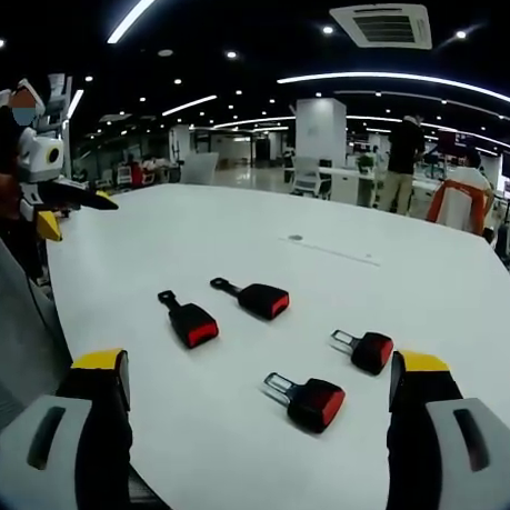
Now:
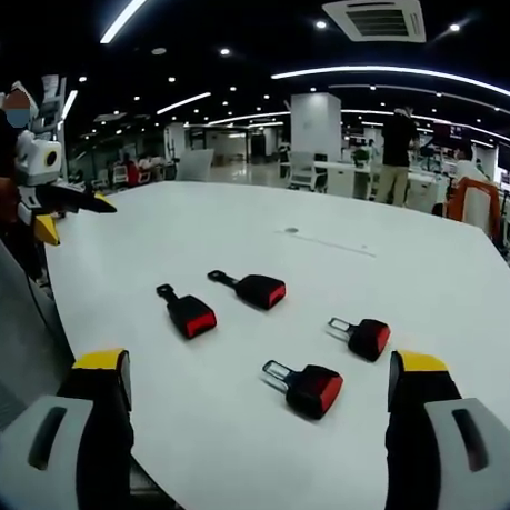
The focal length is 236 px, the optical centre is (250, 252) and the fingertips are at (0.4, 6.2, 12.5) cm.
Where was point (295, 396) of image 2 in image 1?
[297, 410]
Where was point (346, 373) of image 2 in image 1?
[348, 387]
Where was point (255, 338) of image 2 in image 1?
[257, 348]
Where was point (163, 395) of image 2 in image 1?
[164, 403]
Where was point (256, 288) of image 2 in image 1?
[259, 297]
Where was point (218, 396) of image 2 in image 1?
[219, 407]
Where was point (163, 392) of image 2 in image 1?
[164, 401]
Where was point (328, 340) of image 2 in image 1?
[331, 353]
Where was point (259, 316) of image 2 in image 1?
[262, 326]
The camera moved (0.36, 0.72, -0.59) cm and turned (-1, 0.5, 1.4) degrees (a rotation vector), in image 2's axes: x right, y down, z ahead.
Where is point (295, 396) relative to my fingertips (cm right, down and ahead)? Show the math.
Match in image 1: (297, 410)
Lens distortion: too large to triangulate
Depth by eye ≈ 19.7 cm
Right of the camera ≈ 4.5 cm
Down from the camera ≈ 14.1 cm
Offset = (right, down, depth) - fingertips = (4.5, 14.1, 19.7) - (0.4, 6.2, 12.5) = (4.1, 7.9, 7.2) cm
If I closed now, would that point be between the fingertips? no
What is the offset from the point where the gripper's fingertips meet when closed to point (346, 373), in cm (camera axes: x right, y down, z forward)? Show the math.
Match in image 1: (348, 387)
Lens distortion: too large to triangulate
Depth by eye ≈ 23.6 cm
Right of the camera ≈ 11.3 cm
Down from the camera ≈ 14.3 cm
Offset = (right, down, depth) - fingertips = (11.3, 14.3, 23.6) - (0.4, 6.2, 12.5) = (10.9, 8.1, 11.1) cm
If I closed now, would that point be between the fingertips? no
